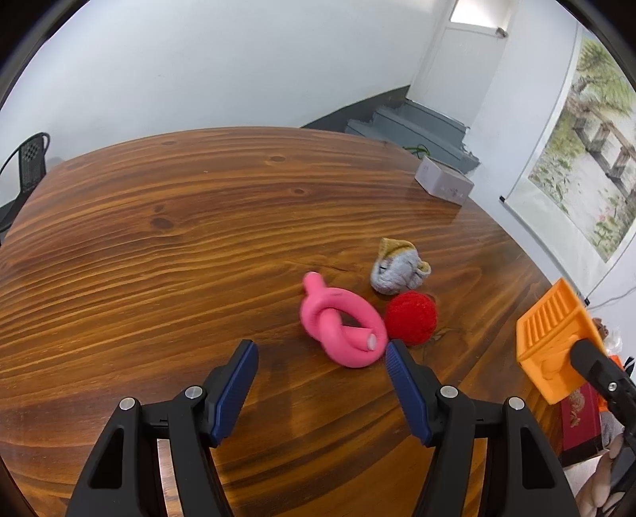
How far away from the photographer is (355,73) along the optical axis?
1.309m

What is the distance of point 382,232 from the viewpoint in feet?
0.942

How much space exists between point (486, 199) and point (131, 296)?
1640 mm

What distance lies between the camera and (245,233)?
22.6 cm

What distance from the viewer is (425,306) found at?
16.2 centimetres

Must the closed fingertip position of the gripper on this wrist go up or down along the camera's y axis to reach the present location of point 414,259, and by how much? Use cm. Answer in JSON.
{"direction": "up", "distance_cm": 5.2}

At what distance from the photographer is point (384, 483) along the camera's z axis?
0.361 ft

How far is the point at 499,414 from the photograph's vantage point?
2.37 inches

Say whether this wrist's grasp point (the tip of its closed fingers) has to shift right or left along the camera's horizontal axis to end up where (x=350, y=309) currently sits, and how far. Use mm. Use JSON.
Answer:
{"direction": "right", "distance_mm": 20}

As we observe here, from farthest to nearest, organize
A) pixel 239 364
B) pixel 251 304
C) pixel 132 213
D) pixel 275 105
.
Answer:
pixel 275 105 > pixel 132 213 > pixel 251 304 > pixel 239 364

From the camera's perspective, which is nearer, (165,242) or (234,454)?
(234,454)

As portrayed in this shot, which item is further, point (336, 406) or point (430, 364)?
point (430, 364)

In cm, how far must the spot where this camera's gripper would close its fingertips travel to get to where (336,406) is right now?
4.8

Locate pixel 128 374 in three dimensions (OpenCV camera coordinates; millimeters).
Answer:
(-125, 61, 114)

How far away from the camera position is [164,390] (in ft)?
0.385

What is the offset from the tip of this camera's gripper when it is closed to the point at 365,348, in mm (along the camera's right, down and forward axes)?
(29, 10, 25)

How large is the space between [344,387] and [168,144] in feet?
1.560

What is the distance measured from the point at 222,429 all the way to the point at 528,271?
0.548 meters

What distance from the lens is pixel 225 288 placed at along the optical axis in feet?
0.588

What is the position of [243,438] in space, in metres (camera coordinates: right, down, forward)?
(-0.045, 0.091, 0.114)

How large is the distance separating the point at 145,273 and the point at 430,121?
2016 mm

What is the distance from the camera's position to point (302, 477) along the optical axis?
0.348ft

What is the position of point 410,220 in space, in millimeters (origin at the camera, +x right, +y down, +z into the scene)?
(128, -85, 330)

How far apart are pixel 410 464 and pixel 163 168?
1.427ft

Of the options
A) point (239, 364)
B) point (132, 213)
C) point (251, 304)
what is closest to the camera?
point (239, 364)

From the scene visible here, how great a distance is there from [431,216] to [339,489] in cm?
38.3

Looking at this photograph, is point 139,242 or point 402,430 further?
point 139,242
